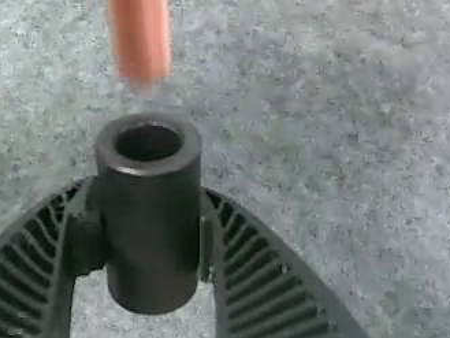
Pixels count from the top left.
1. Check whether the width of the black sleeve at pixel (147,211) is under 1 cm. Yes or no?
no
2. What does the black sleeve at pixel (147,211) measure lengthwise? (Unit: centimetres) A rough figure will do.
4 cm
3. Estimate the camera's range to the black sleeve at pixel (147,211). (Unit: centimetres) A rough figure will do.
11 cm
